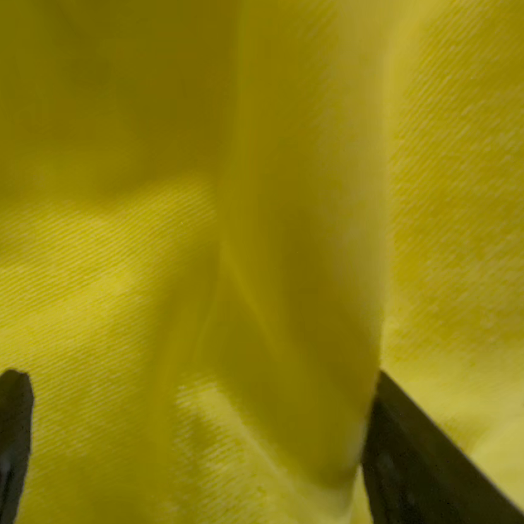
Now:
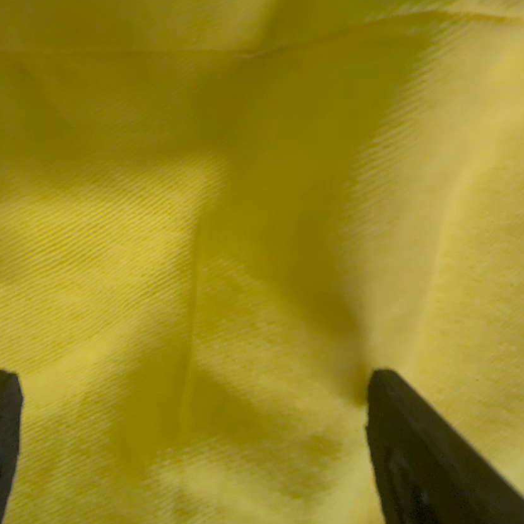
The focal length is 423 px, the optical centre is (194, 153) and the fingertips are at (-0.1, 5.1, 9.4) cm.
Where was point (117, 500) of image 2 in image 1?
[144, 428]
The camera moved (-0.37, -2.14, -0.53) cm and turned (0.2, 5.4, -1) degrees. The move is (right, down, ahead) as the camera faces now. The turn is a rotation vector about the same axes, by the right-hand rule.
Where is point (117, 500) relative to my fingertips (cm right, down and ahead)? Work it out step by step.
Same point in image 1: (144, 428)
Lens distortion: small, but non-square pixels can throw off triangulation
Estimated depth ≈ 13.8 cm
Right of the camera ≈ -2.5 cm
Down from the camera ≈ 10.6 cm
Offset = (right, down, depth) - fingertips = (-2.5, 10.6, 13.8) - (-0.1, 5.1, 9.4) = (-2.4, 5.5, 4.4) cm
Between the fingers? no
